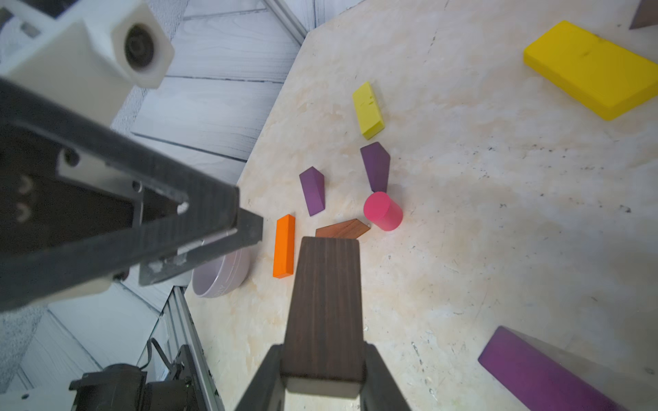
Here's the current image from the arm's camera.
1. Work out whether pixel <398, 213> or the orange bar seen at <283, 246> is the more distant one.
The orange bar seen at <283, 246>
2. How far from the camera would you say the lilac bowl seen at <220, 274> is?
33.6 cm
3. Estimate how far from the lens pixel <443, 307> is.
18.8 cm
4. Check: pixel <433, 45> nearer than 20 cm to camera?
No
5. What's the distance from my viewpoint to pixel <541, 173>?
17.5 cm
6. Need the closer of pixel <551, 143> and pixel <438, 159> to the camera.
Pixel <551, 143>
